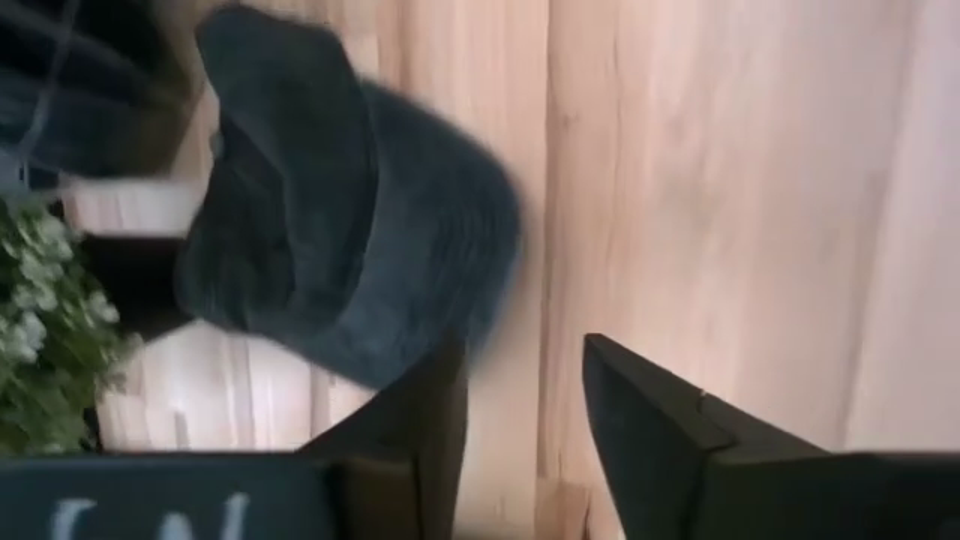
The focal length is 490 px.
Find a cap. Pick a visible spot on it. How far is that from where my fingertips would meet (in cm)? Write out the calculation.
Where the fingertips would meet: pixel (528, 359), depth ≈ 11.0 cm
Cap: pixel (353, 239), depth ≈ 23.5 cm
Forward = object depth - fingertip depth = 23.5 - 11.0 = 12.5 cm
Right of the fingertips ≈ -7.3 cm
Down from the fingertips ≈ -3.6 cm
Total distance = sqrt(forward^2 + right^2 + down^2) = sqrt(12.5^2 + (-7.3)^2 + (-3.6)^2) = 14.9 cm
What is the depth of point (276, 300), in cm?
26.1
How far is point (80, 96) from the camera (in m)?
0.25
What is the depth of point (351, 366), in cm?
27.0
